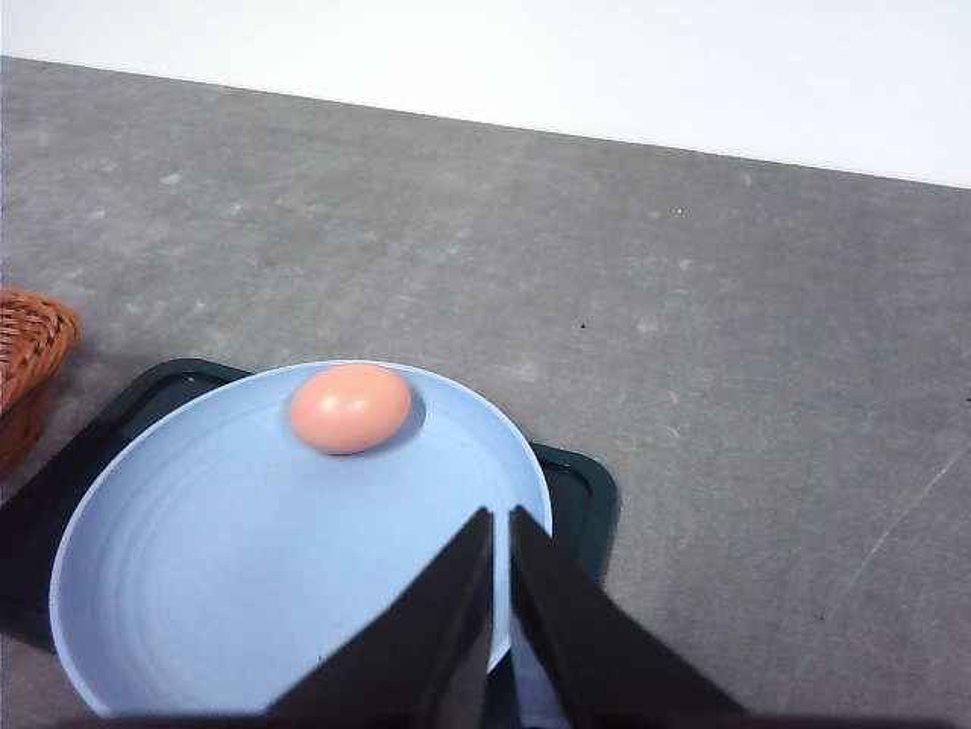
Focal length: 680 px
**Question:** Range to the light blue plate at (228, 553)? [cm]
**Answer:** 30.1 centimetres.

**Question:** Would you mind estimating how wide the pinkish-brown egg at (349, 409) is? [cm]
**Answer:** 5.7 centimetres.

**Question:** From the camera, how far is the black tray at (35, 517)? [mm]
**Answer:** 317 millimetres.

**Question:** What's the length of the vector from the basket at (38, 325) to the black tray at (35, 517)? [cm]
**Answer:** 9.2 centimetres.

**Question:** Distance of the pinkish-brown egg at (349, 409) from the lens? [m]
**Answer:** 0.320 metres.

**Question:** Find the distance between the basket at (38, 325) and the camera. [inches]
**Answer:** 13.3 inches.

